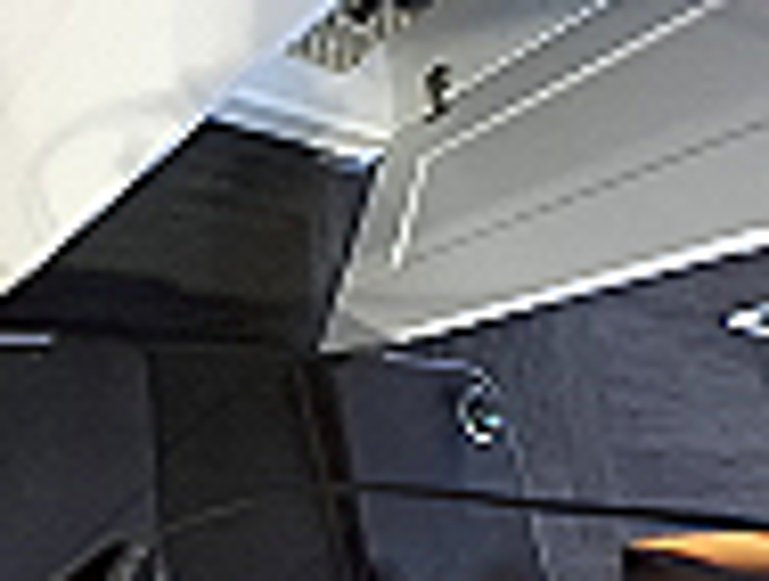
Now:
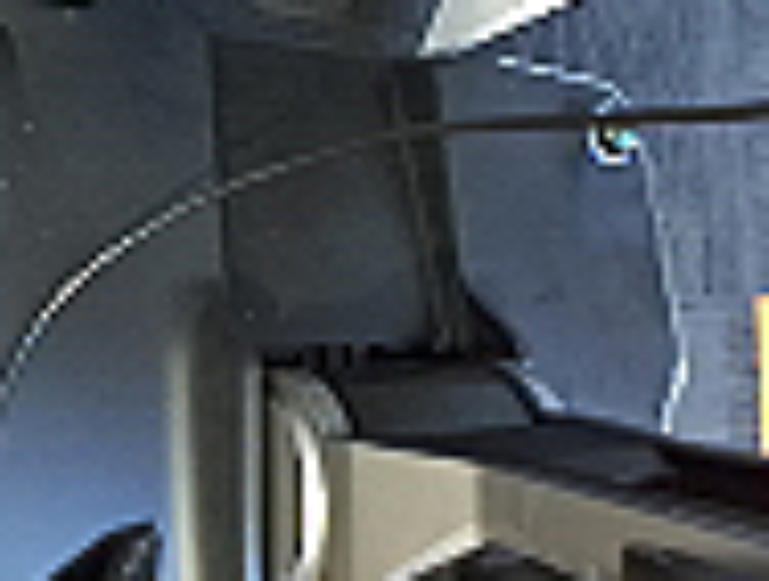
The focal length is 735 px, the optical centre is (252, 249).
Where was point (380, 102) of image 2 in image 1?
[290, 398]
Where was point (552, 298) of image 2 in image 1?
[450, 571]
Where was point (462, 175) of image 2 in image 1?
[361, 466]
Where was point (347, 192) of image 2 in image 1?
[265, 488]
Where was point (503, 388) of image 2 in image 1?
out of view
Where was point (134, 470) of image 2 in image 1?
out of view
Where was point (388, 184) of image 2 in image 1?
[299, 477]
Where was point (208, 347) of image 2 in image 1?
out of view
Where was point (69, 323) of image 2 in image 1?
out of view
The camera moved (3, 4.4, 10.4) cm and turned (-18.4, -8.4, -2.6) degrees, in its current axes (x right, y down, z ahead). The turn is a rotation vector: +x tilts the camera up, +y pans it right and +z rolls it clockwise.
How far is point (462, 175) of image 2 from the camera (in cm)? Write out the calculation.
Match in image 1: (361, 466)
Lens distortion: small
Without the rotation = (361, 466) rotated by (18.4, 8.4, 2.6) degrees = (463, 234)
Disparity in y = 234 − 175 = 59 px
Pixels from centre = 234 − 249 = -15 px
Depth = (focal length × move down − pixels from centre × move ahead) ÷ disparity = (735 × 4.4 − (-15) × 10.4) ÷ 59 = (3234 − (-156)) ÷ 59 = 3390 ÷ 59 = 57.5 cm
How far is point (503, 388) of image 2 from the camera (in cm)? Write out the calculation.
Match in image 1: out of view, so can't triangulate
Depth ≈ 44.2 cm
